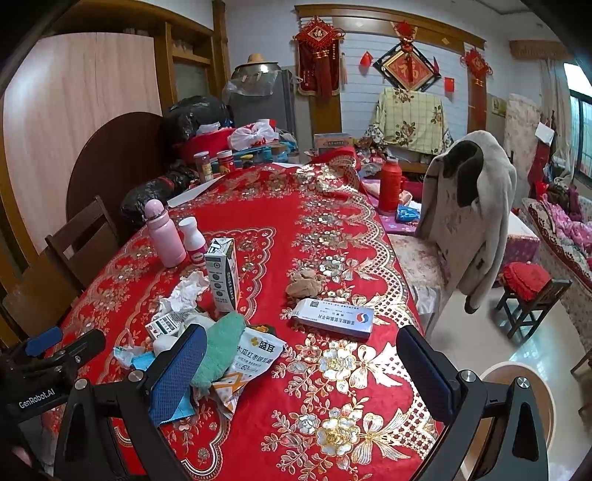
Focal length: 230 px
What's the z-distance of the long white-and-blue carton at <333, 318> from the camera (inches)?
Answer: Around 12.9 in.
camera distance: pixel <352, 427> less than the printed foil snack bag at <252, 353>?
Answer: Yes.
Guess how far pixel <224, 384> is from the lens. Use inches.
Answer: 9.1 in, roughly.
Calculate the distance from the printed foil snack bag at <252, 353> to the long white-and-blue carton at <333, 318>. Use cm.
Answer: Roughly 12.8 cm in a straight line.
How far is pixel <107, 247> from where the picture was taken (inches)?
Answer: It's about 32.9 in away.
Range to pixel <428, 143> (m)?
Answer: Estimated at 2.193 m.
